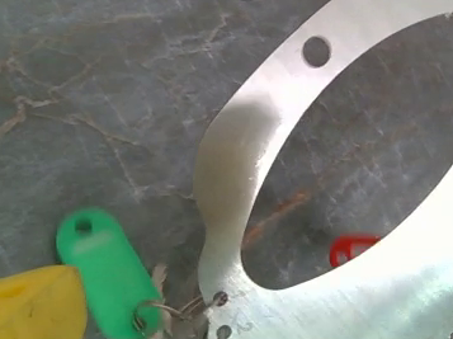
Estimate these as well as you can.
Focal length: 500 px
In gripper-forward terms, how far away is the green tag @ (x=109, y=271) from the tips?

~5.1 cm.

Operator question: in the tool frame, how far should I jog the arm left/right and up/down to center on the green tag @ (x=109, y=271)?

5.5 cm to the left, then 4.6 cm down.

